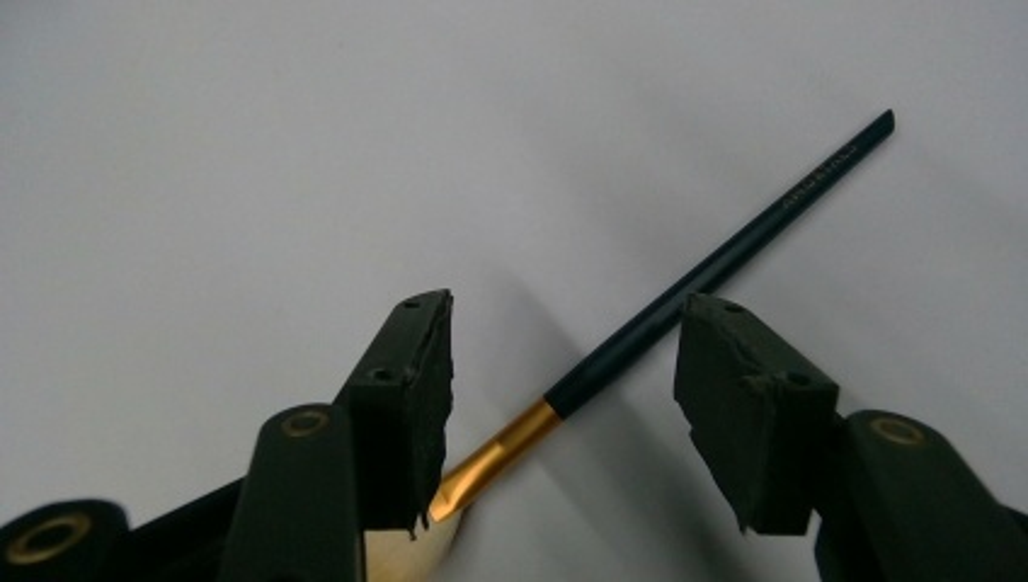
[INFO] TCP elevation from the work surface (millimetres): 18
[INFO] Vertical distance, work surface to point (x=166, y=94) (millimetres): 0
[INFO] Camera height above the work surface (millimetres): 127
